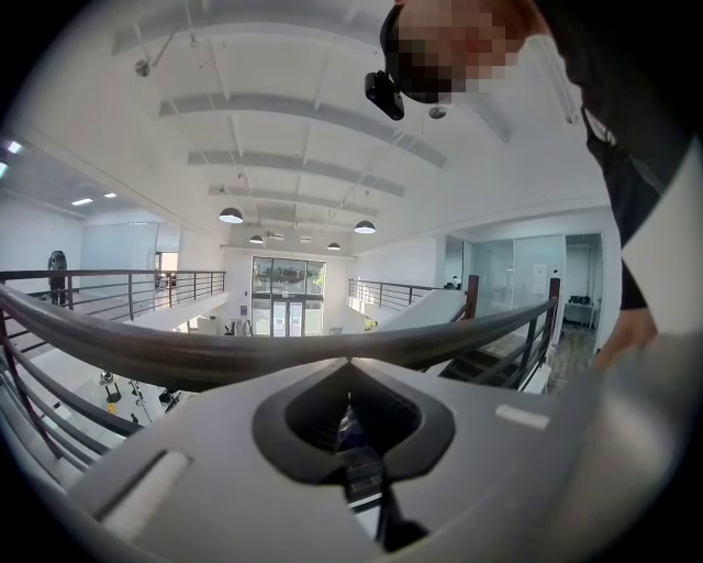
Report the depth value at the spot at pixel (227, 162). Measure in m. Answer in JSON.
Answer:
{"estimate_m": 2.14}
How big is the depth gap between the spot at pixel (388, 269) and the spot at pixel (457, 231) in m? Answer in JSON.
Answer:
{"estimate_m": 1.77}
Give me the range from the camera to the spot at pixel (261, 288). Measure in m. Answer in JSON.
Answer:
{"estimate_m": 5.42}
Give me the range from the camera to the spot at pixel (311, 131). Measure in m. Answer in JSON.
Answer:
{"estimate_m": 1.89}
Find out if the spot at pixel (258, 238) is farther than 3 metres from the camera
Answer in JSON.
Answer:
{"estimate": true}
